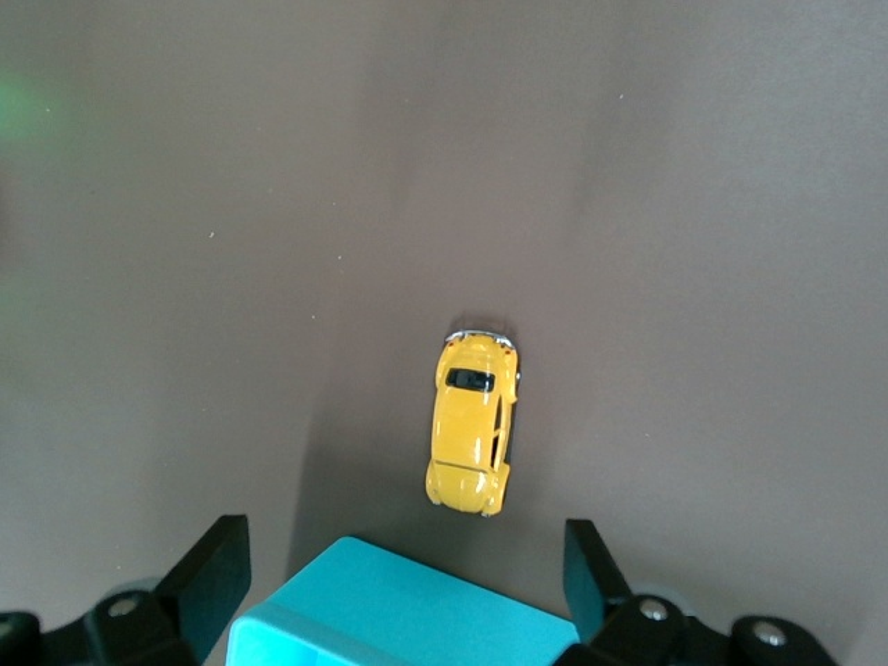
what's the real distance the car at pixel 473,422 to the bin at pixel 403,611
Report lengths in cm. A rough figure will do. 11
